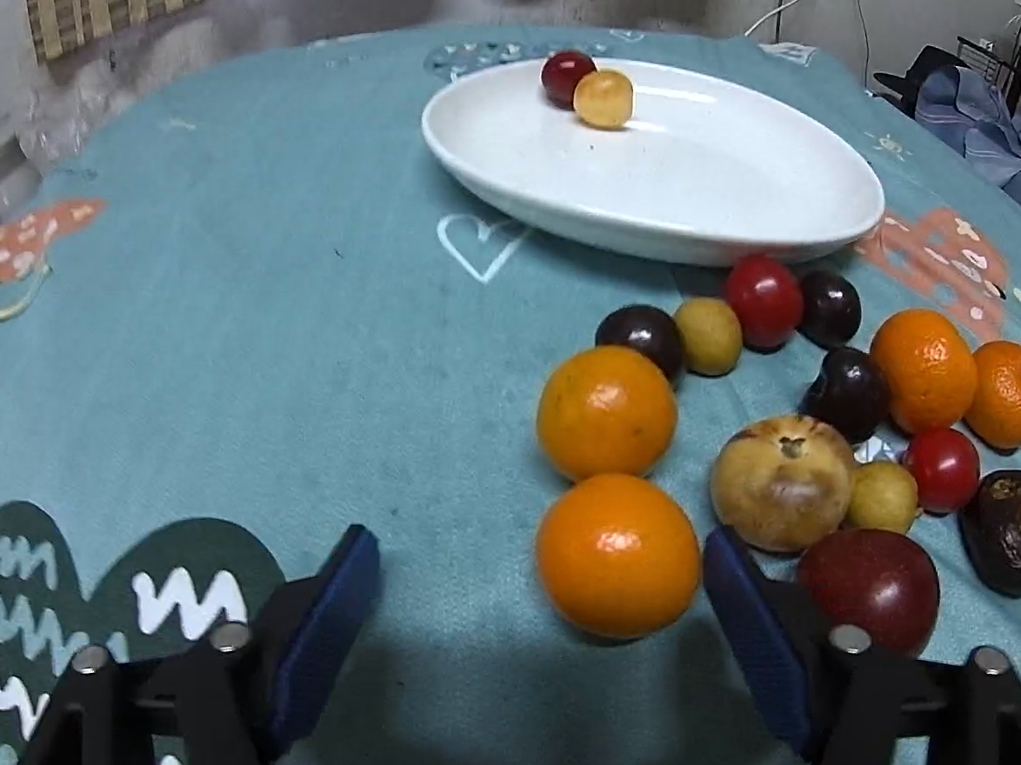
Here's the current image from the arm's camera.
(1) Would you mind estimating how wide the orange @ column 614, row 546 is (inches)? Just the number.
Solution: 1.4
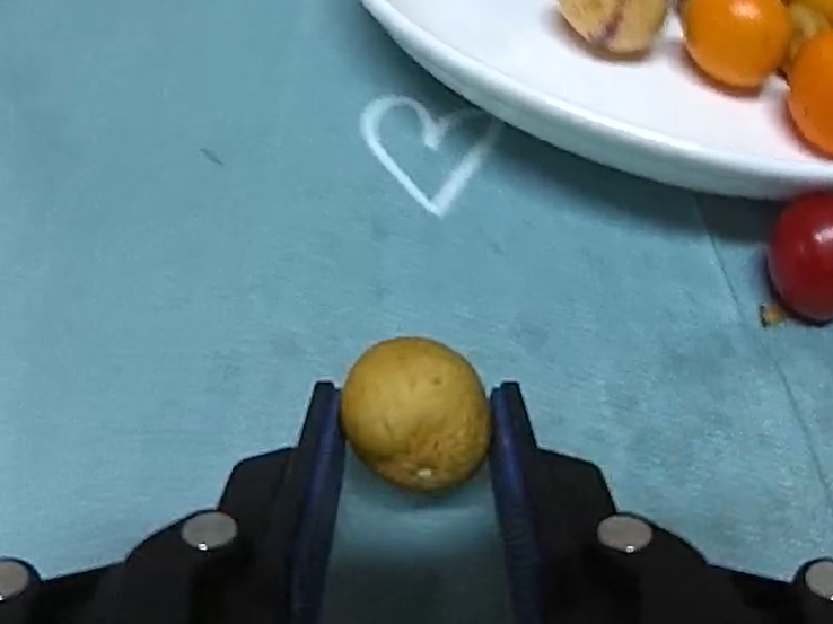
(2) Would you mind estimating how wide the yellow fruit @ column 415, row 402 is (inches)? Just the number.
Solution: 1.0
